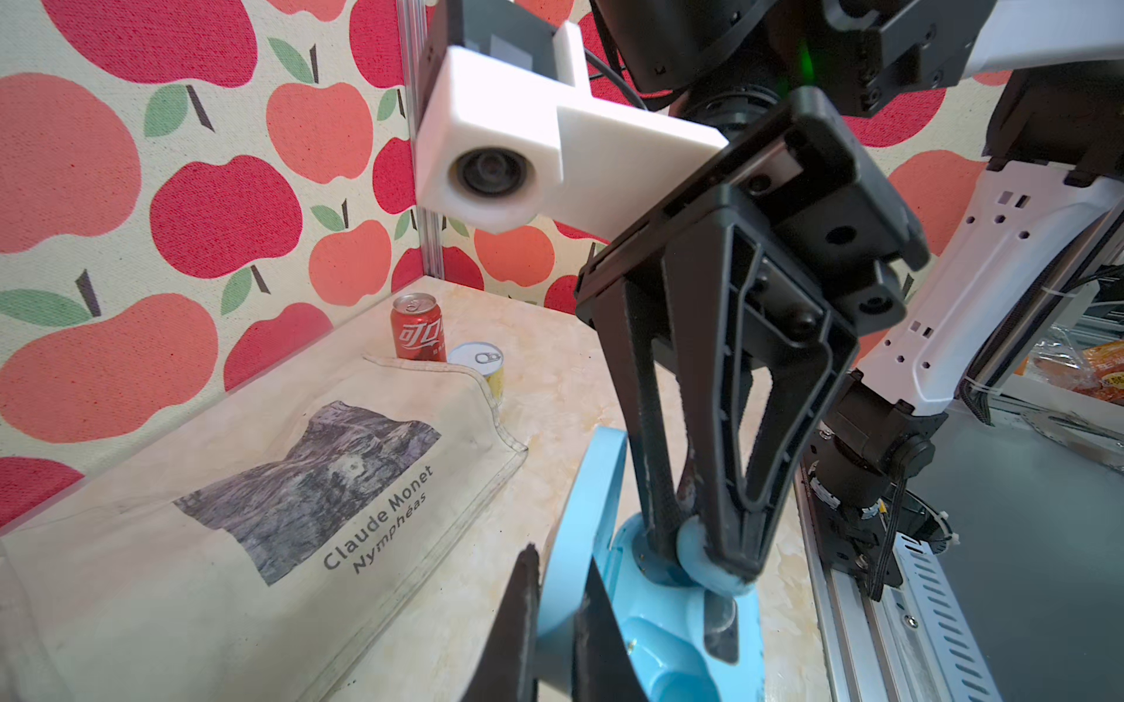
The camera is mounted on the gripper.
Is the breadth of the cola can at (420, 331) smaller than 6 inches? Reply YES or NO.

YES

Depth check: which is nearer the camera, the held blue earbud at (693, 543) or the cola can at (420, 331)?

the held blue earbud

